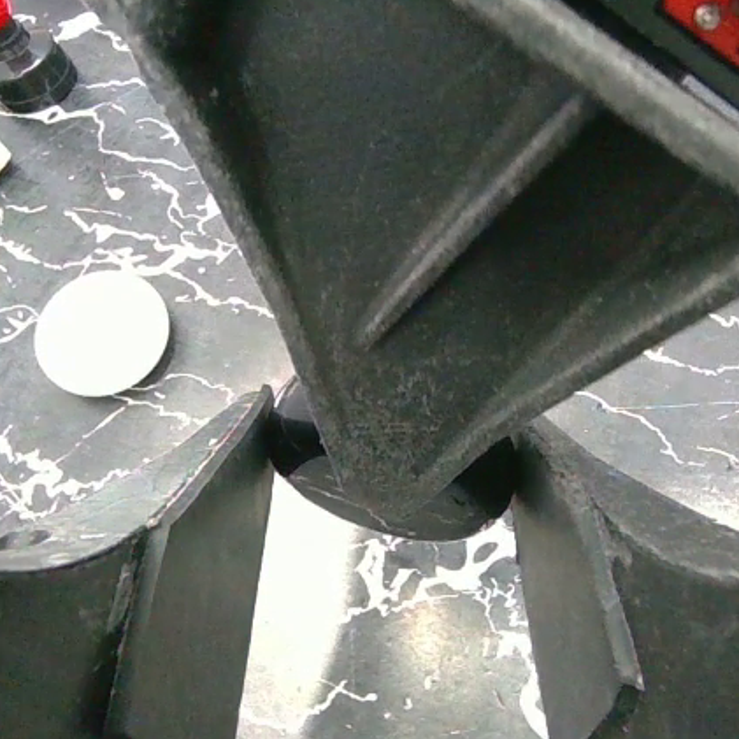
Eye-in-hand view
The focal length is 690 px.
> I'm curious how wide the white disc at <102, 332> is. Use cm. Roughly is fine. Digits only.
5
